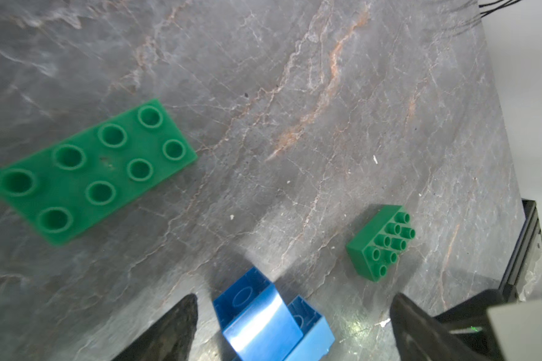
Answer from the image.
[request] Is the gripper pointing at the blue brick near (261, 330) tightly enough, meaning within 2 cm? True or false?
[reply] False.
